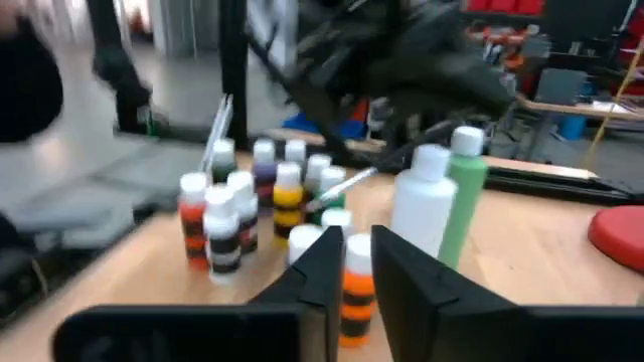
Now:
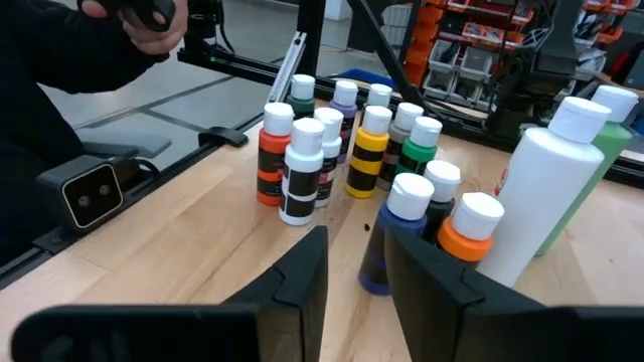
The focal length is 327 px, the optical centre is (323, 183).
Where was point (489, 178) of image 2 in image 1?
hidden
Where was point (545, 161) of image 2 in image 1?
[411, 200]
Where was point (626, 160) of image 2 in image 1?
[526, 173]
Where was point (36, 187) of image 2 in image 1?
out of view
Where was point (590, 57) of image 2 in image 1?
[503, 81]
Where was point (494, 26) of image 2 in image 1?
hidden
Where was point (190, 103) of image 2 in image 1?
[141, 164]
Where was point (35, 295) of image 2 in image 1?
out of view
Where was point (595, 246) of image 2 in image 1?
[498, 257]
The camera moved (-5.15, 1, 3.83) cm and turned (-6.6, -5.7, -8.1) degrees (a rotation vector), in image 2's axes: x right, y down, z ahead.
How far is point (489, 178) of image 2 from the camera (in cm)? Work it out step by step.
Same point in image 1: hidden, so can't triangulate
Depth ≈ 45.1 cm
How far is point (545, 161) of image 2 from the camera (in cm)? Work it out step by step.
Same point in image 1: (411, 200)
Lens distortion: small
Corrected for the turn = (411, 200) rotated by (6.6, 5.7, 8.1) degrees = (446, 177)
Parallax in x = 446 - 545 = -99 px
Pixels from centre = 446 - 323 = 123 px
Depth = (focal length * move right - pixels from centre * move ahead) / parallax = (327 * (-5.15) - 123 * 3.83) / (-99) = (-1684.05 - 471.09) / (-99) = -2155.14 / (-99) = 21.8 cm
